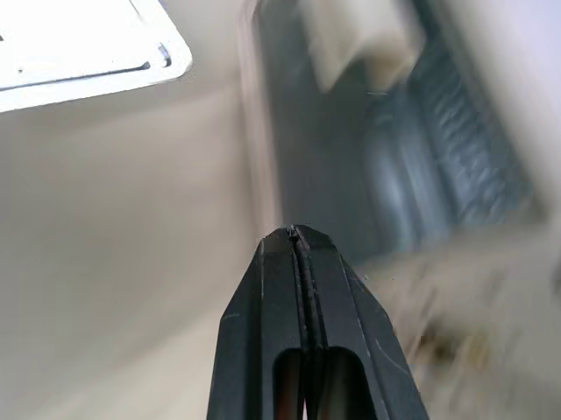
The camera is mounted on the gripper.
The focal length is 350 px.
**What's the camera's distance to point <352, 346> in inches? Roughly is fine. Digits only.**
2

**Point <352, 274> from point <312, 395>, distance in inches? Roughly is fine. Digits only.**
1

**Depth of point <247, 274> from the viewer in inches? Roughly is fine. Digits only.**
3

